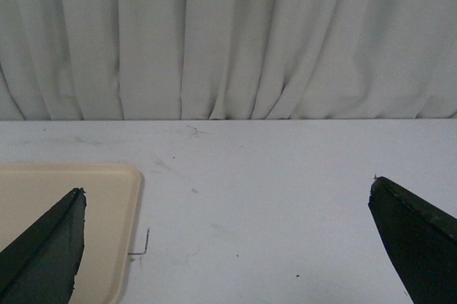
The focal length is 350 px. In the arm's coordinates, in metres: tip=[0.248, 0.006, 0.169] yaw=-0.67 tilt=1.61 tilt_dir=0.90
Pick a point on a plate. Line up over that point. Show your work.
Plate: pixel (10, 213)
Spot straight below the gripper: below the image
Error right in the image ~ -0.229 m
Error up in the image ~ 0.246 m
Image right, in the arm's axes = (cos(yaw), sin(yaw)) = (cos(-0.67), sin(-0.67)) = (0.784, -0.621)
Image up, in the arm's axes = (-sin(yaw), cos(yaw)) = (0.621, 0.784)
Move = error right * image right + error up * image up = -0.229 * (0.784, -0.621) + 0.246 * (0.621, 0.784) = (-0.027, 0.335) m
New position = tip + move = (0.248, 0.006) + (-0.027, 0.335) = (0.221, 0.341) m
Length of the move = sqrt((-0.027)**2 + 0.335**2) = 0.336 m
Lined up before moving (within 0.02 m)? 0.336 >= 0.02, so no
